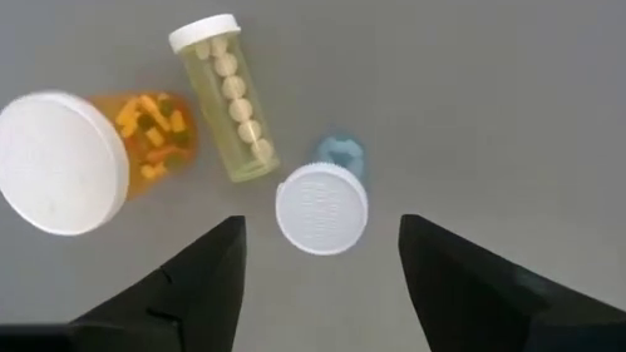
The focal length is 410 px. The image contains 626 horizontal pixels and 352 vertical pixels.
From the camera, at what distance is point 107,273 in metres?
0.208

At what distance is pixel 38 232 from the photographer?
0.682ft

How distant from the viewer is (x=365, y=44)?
160mm

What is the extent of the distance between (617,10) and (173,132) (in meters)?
0.169

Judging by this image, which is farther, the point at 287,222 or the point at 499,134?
the point at 499,134

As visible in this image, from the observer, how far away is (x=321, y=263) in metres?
0.187

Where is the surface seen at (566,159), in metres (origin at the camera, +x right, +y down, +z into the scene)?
(0.097, -0.006, 0.160)

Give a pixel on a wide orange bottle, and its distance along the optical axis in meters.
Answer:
[70, 160], 0.116 meters

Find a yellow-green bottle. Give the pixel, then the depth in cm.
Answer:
(223, 98), 16.0 cm

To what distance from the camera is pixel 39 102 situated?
11.3cm

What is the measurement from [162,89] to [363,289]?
128 millimetres

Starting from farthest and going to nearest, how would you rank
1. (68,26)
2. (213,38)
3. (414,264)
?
1. (68,26)
2. (213,38)
3. (414,264)

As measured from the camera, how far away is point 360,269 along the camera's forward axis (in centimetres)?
18.5

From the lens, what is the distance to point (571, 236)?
0.167 m

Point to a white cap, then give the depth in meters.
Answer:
[321,206], 0.114 meters

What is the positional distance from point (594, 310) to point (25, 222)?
0.797 ft

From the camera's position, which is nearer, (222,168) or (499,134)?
(499,134)

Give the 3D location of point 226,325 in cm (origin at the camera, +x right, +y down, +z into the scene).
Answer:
(-1.8, 3.0, 8.1)

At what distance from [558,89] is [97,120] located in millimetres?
160

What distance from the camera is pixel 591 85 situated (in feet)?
0.500
